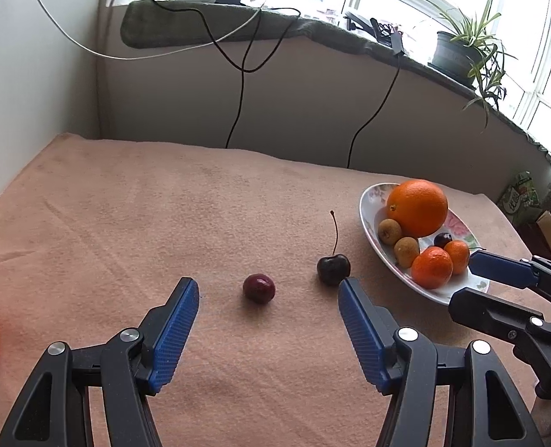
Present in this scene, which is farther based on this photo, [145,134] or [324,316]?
[145,134]

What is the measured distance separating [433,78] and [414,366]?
567 millimetres

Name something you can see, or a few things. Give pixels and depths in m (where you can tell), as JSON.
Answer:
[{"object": "red cherry", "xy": [260, 288], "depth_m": 0.186}, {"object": "peach cloth", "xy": [142, 219], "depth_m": 0.222}, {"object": "flowered plate", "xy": [370, 223]}, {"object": "window ledge", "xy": [274, 26]}, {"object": "potted plant", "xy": [467, 49], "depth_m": 0.379}, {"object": "dark stemmed cherry", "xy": [334, 269], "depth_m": 0.211}]

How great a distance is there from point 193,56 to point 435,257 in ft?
1.417

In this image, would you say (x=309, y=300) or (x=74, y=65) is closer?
(x=309, y=300)

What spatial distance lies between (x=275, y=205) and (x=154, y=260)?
136 mm

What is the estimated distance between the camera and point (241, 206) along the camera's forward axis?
0.264 m

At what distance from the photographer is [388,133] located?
0.490 meters

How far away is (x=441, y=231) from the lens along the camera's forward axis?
29.4 centimetres

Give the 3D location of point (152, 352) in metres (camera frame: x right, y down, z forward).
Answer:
(-0.036, 0.039, 0.068)

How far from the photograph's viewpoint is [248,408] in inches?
5.27

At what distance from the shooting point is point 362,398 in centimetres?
14.8

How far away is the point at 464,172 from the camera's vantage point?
600 mm

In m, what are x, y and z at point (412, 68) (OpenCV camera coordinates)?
(0.265, -0.294, 0.404)

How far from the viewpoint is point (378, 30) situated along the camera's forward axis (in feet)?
1.446

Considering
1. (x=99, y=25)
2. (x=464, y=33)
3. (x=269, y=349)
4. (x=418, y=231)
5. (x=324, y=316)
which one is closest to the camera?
(x=269, y=349)

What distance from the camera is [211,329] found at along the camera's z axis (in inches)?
6.66

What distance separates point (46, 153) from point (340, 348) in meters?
0.398
